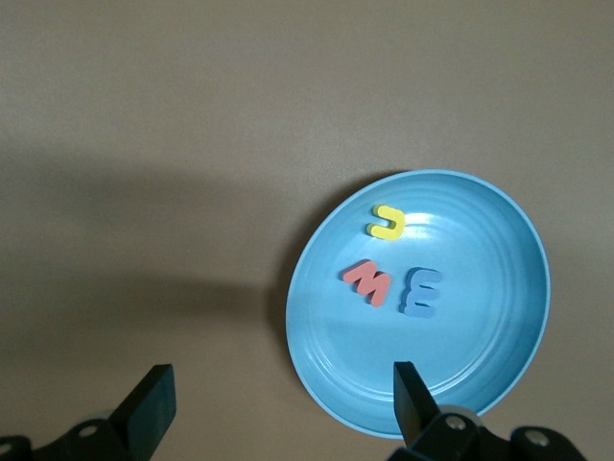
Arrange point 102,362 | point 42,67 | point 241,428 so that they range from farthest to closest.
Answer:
point 241,428 > point 102,362 > point 42,67

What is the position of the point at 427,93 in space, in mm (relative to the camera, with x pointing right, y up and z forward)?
(84, 98, 263)

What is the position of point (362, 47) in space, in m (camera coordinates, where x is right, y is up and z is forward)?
(0.036, 0.125, 0.251)

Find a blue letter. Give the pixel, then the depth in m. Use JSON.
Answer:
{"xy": [421, 293], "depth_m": 0.274}

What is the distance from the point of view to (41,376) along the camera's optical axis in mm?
247

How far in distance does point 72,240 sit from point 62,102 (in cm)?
8.6

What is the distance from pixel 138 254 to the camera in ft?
0.808

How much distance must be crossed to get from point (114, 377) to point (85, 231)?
10.3 centimetres

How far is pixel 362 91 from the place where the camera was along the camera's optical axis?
10.05 inches

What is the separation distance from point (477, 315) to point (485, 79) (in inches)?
6.99

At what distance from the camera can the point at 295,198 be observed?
0.846 ft

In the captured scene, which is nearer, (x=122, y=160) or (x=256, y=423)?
(x=122, y=160)

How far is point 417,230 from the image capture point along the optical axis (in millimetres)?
271

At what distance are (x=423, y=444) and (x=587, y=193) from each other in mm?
294

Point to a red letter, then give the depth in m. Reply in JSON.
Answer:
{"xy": [368, 281], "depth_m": 0.265}

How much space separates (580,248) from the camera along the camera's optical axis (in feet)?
0.990

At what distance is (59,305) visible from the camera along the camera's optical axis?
243mm

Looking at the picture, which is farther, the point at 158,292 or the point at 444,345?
the point at 444,345

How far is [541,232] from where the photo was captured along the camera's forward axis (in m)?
0.294
